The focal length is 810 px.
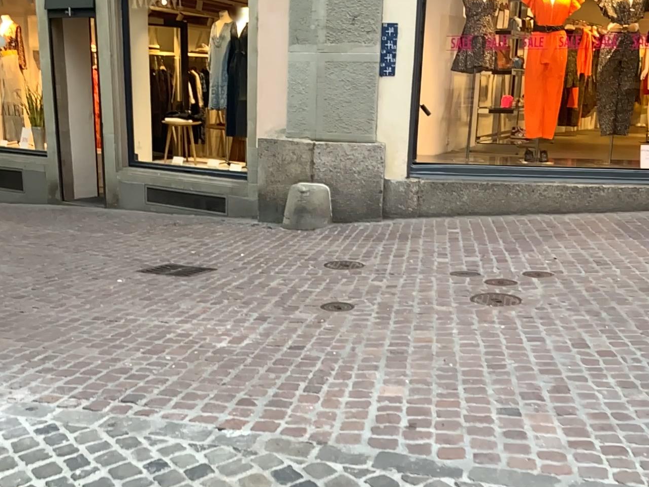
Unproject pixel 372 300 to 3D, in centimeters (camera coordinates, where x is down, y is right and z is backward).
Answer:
(34, 29, -494)

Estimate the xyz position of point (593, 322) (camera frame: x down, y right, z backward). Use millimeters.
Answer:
(420, 1421, -4350)

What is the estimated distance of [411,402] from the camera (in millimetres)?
3252

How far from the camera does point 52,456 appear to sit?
110 inches

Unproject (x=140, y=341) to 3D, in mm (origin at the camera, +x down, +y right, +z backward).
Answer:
(502, -941, -4115)

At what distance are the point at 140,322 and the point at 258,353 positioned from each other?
0.90 m

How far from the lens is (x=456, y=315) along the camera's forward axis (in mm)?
4570

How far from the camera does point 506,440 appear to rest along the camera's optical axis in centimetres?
288

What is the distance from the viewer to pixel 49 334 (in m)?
4.27

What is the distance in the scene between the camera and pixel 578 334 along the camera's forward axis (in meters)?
4.15

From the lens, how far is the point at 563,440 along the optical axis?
9.42 feet

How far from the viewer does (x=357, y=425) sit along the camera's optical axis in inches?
120

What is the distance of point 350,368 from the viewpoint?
12.1 feet
